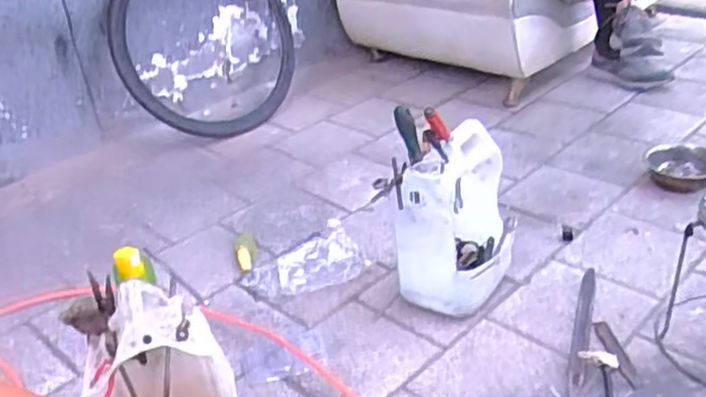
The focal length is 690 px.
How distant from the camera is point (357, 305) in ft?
4.686

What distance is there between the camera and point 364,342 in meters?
1.321

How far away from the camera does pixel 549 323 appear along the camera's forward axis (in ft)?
4.280

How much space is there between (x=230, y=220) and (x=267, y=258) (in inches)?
9.04

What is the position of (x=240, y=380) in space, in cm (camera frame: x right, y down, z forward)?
(-20.5, 33.3, 126.4)

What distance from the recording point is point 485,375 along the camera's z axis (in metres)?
1.186

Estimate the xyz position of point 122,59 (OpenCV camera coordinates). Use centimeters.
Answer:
(-68.1, -41.3, 204.2)

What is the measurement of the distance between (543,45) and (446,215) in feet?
3.426

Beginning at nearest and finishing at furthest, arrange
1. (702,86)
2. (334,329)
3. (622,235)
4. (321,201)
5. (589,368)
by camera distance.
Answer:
(589,368) → (334,329) → (622,235) → (321,201) → (702,86)

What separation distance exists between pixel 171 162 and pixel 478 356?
1182mm

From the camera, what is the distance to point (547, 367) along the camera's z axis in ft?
3.972

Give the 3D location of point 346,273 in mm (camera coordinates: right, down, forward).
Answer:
(-15, 164, 1509)

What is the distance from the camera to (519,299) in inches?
54.20

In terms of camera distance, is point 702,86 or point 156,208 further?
point 702,86

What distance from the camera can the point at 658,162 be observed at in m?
1.733

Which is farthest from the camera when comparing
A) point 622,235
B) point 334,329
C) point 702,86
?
point 702,86

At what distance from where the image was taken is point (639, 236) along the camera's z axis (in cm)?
148.9

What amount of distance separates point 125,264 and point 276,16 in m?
1.566

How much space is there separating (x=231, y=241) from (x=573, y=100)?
116.9 centimetres

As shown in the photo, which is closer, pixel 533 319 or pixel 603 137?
pixel 533 319

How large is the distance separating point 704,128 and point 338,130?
3.460ft

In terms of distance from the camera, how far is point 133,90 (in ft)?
6.776

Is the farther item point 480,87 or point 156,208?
point 480,87
